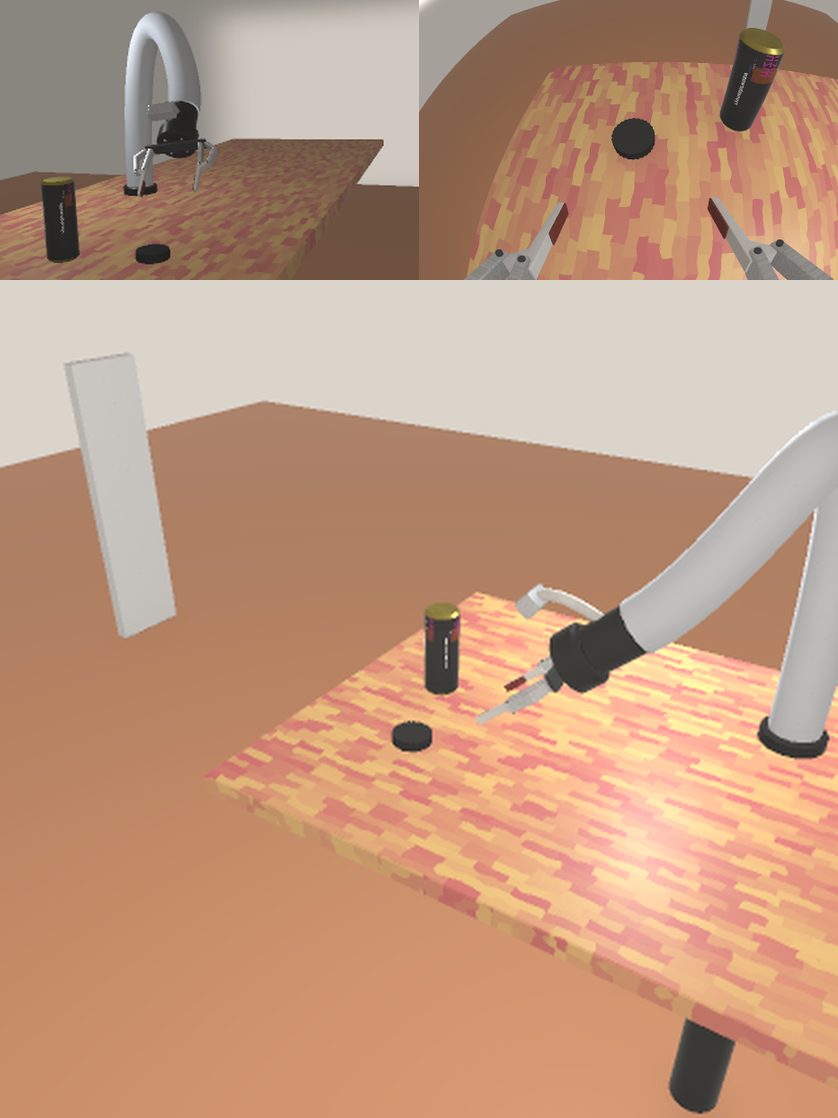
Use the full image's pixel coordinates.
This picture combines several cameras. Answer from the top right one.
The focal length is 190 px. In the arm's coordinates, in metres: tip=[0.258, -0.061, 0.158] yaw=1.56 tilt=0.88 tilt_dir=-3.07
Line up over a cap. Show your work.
Cap: at (633, 139)
Spot straight below the gripper: (646, 225)
Gap right in the picture ≈ -0.010 m
Gap up in the picture ≈ 0.105 m
Picture right, in the arm's axes = (cos(yaw), sin(yaw)) = (cos(1.56), sin(1.56)) = (0.011, 1.000)
Picture up, in the arm's axes = (-sin(yaw), cos(yaw)) = (-1.000, 0.011)
Move = gap right × picture right + gap up × picture up = -0.010 × (0.011, 1.000) + 0.105 × (-1.000, 0.011) = (-0.105, -0.009) m
Target = tip + move = (0.258, -0.061) + (-0.105, -0.009) = (0.153, -0.070) m
Distance to move = √((-0.105)² + (-0.009)²) = 0.105 m
Lined up already (within 0.02 m)? 0.105 ≥ 0.02, so no
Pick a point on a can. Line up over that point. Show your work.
Can: at (751, 77)
Spot straight below the gripper: (646, 225)
Gap right in the picture ≈ 0.125 m
Gap up in the picture ≈ 0.111 m
Picture right, in the arm's axes = (cos(yaw), sin(yaw)) = (cos(1.56), sin(1.56)) = (0.011, 1.000)
Picture up, in the arm's axes = (-sin(yaw), cos(yaw)) = (-1.000, 0.011)
Move = gap right × picture right + gap up × picture up = 0.125 × (0.011, 1.000) + 0.111 × (-1.000, 0.011) = (-0.110, 0.126) m
Target = tip + move = (0.258, -0.061) + (-0.110, 0.126) = (0.148, 0.065) m
Distance to move = √((-0.110)² + 0.126²) = 0.167 m
Lined up already (within 0.02 m)? 0.167 ≥ 0.02, so no
